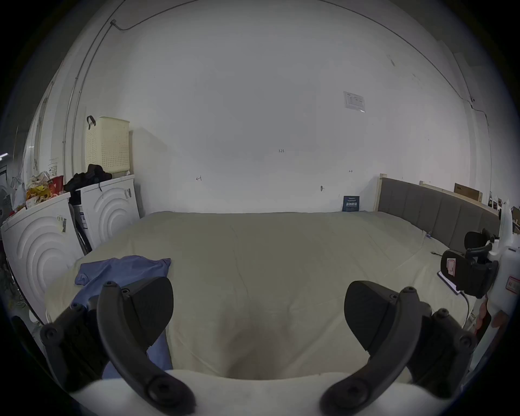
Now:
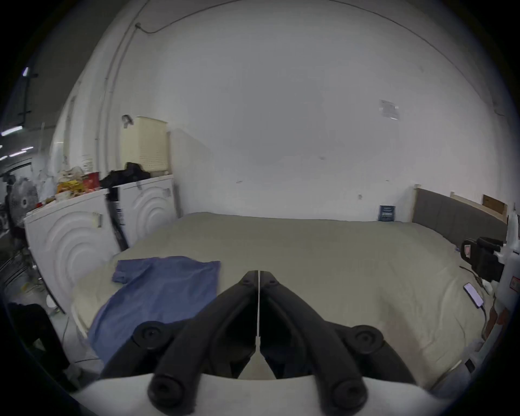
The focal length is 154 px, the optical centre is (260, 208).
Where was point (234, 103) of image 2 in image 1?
[194, 99]
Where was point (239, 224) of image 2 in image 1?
[197, 222]
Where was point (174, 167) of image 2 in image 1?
[135, 167]
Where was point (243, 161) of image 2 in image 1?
[201, 157]
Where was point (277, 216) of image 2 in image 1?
[238, 211]
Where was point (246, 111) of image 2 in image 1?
[204, 107]
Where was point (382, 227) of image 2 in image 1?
[346, 218]
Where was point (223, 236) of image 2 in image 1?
[179, 234]
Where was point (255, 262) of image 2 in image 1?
[205, 258]
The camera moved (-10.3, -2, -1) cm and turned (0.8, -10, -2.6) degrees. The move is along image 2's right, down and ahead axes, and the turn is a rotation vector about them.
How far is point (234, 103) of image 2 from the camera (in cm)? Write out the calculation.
Match in image 1: (194, 99)
Lens distortion: too large to triangulate
Depth ≈ 104.4 cm
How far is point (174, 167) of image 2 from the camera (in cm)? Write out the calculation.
Match in image 1: (135, 167)
Lens distortion: too large to triangulate
Depth ≈ 128.1 cm
